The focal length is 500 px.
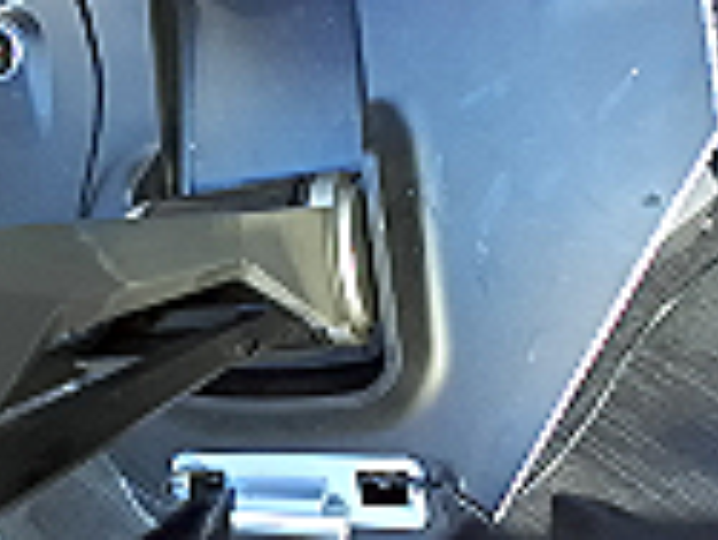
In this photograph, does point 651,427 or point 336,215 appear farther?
point 651,427

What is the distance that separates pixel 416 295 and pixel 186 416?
0.24m

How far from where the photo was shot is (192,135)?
1.540 feet

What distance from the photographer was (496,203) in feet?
1.23

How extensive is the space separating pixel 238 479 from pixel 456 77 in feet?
1.24

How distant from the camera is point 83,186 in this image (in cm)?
46.7

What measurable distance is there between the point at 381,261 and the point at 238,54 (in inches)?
9.94

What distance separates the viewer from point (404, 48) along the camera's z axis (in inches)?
15.30

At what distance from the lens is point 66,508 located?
2.782 ft

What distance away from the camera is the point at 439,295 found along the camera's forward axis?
386mm

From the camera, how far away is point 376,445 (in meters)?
0.40

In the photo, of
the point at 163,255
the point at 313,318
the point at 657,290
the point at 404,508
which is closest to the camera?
the point at 163,255

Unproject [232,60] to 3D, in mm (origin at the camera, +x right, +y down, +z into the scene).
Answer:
(-119, -197, 464)

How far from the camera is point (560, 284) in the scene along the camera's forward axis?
0.36 metres

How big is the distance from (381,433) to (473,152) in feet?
0.75

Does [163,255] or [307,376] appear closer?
[163,255]

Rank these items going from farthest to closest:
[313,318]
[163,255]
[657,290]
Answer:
[657,290] → [313,318] → [163,255]

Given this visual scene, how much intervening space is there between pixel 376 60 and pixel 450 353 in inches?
9.16

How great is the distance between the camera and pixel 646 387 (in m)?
0.59

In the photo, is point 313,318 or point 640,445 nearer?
point 313,318

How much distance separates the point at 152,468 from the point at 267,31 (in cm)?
42.8

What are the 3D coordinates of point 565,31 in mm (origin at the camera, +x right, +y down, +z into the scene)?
(141, -164, 360)

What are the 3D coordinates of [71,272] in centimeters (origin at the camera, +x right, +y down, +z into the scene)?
(-8.2, 0.1, 13.7)
